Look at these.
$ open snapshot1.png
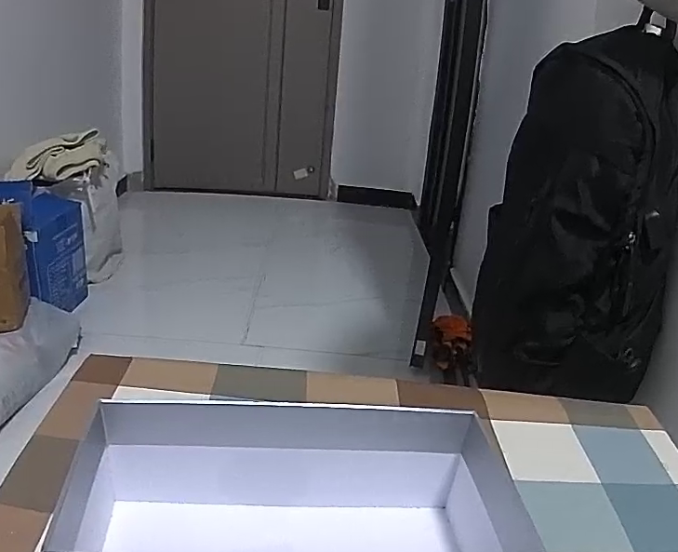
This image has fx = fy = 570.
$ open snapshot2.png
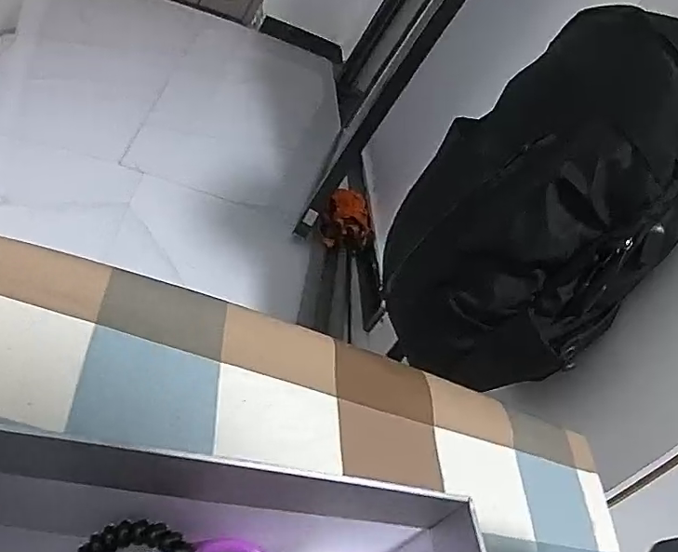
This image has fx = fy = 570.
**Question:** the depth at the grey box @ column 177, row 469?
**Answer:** 15.2cm

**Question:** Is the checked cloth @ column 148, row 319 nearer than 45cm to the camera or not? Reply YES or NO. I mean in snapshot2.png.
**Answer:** YES

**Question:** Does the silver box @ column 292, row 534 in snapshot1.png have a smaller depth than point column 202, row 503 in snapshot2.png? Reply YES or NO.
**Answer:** NO

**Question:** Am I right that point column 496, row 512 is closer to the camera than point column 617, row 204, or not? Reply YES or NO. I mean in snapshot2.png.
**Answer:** YES

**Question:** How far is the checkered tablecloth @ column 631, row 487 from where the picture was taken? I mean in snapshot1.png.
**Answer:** 31.8cm

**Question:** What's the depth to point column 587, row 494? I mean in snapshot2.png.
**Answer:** 34.4cm

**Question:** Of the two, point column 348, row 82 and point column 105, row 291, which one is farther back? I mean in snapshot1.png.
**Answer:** point column 348, row 82

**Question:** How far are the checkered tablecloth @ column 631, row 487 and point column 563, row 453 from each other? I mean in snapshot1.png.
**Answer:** 5.3cm

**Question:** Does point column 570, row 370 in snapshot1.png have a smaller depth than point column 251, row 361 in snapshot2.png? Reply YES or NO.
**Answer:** NO

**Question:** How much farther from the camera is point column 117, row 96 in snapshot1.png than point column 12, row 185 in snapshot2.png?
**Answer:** 141.7cm

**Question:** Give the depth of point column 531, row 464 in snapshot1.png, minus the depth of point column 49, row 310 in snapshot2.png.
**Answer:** 9.6cm

